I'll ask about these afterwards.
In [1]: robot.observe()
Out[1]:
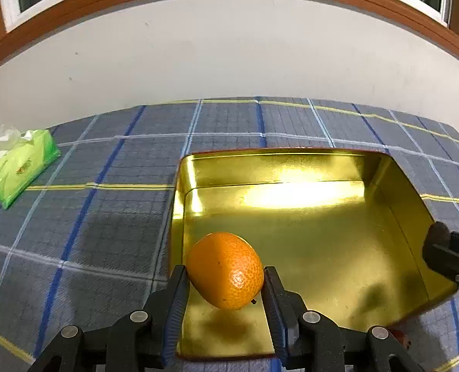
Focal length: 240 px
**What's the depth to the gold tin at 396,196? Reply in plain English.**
It's roughly 0.224 m from the lens.

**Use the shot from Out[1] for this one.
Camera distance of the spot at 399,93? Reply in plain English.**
About 0.524 m.

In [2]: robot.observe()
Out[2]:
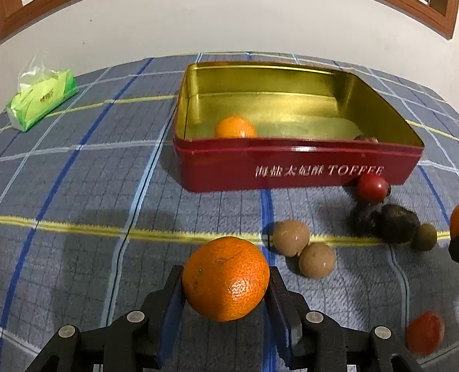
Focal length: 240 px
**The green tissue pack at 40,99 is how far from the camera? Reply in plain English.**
About 0.295 m from the camera.

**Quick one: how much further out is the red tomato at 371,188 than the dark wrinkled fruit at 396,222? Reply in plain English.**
That's about 0.027 m.

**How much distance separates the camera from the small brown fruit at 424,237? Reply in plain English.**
The small brown fruit at 424,237 sits about 0.143 m away.

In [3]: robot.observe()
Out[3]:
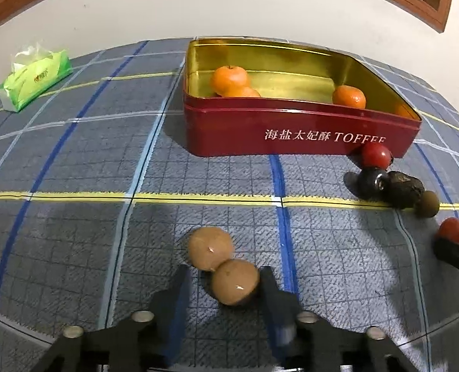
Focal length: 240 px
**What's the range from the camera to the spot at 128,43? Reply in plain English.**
The spot at 128,43 sits about 0.541 m away.

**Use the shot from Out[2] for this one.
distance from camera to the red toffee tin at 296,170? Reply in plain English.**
0.181 m from the camera.

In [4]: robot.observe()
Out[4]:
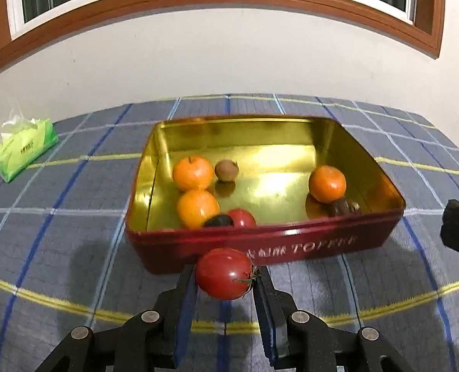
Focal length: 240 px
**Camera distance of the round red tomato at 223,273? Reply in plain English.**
That's 0.104 m.

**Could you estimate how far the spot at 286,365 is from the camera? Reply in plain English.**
That's 0.060 m.

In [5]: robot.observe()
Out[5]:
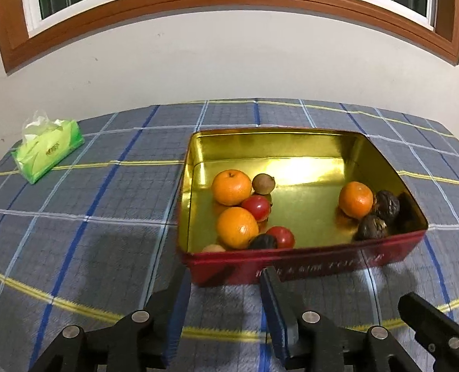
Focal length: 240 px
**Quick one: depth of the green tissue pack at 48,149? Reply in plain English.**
Around 0.323 m.

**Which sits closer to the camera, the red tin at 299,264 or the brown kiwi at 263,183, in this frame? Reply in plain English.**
The red tin is nearer.

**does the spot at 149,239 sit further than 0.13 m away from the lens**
Yes.

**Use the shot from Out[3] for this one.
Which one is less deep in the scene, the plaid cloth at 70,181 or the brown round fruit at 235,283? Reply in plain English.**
the brown round fruit

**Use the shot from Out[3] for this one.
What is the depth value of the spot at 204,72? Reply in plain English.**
That's 0.296 m.

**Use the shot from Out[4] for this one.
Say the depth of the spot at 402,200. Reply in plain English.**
Depth: 0.174 m.

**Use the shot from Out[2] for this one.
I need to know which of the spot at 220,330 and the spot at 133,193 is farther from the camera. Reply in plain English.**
That would be the spot at 133,193.

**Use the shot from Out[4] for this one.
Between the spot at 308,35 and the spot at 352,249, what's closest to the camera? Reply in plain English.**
The spot at 352,249 is closest.

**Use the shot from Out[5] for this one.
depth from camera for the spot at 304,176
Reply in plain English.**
Looks like 0.296 m.

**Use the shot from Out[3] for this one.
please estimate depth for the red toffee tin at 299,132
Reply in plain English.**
Depth: 0.178 m.

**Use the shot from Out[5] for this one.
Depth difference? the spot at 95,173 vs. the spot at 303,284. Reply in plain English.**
The spot at 95,173 is farther by 0.132 m.

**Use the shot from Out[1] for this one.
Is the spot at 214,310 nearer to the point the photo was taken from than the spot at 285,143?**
Yes.

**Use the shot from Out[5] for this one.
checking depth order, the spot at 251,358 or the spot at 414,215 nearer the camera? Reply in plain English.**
That would be the spot at 251,358.

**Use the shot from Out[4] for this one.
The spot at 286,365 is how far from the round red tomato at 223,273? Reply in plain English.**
That's roughly 0.052 m.

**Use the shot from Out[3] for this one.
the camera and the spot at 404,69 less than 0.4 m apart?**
No.

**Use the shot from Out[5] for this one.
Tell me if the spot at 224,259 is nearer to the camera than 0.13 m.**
No.

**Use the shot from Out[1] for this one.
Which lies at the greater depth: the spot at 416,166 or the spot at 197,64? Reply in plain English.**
The spot at 197,64 is farther.

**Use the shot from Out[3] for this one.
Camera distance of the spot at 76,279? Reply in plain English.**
0.116 m or so.

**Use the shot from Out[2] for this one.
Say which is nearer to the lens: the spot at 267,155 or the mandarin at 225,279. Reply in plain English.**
It looks like the mandarin at 225,279 is nearer.

